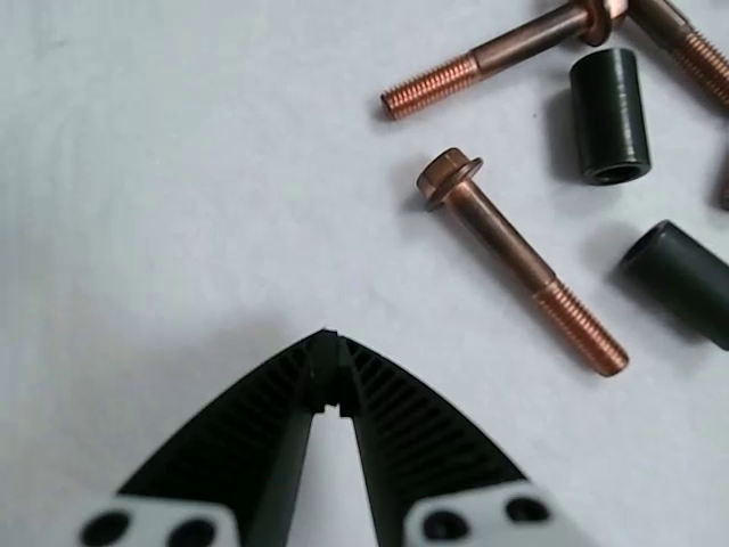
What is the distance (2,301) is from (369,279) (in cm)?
11.2

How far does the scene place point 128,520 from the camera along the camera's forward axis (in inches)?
2.89

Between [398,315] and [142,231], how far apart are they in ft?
0.269

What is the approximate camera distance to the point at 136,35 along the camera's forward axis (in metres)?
0.174

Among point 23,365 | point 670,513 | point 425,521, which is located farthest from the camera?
point 23,365

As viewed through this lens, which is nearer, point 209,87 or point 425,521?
point 425,521

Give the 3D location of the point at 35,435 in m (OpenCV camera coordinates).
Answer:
(-0.094, 0.046, 0.147)

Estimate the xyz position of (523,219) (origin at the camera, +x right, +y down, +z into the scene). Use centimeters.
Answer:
(4.6, -1.6, 15.1)

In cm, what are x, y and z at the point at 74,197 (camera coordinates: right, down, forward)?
(-9.1, -2.4, 16.2)

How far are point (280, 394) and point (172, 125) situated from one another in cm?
10.3

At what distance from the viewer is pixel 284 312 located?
15.0 centimetres

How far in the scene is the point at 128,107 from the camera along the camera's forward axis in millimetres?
168

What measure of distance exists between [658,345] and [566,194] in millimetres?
49

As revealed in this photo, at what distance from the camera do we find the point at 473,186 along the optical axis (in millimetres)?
142

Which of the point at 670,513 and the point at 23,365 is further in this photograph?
the point at 23,365

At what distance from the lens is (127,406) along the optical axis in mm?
147

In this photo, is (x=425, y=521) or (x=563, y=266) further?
(x=563, y=266)

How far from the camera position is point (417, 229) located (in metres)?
0.152

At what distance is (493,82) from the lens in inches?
6.33

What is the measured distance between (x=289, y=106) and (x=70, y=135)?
0.237 feet

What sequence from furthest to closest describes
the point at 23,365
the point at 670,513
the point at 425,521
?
the point at 23,365, the point at 670,513, the point at 425,521

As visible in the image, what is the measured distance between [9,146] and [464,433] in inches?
6.62

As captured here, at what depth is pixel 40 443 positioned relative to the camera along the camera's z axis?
5.76 inches
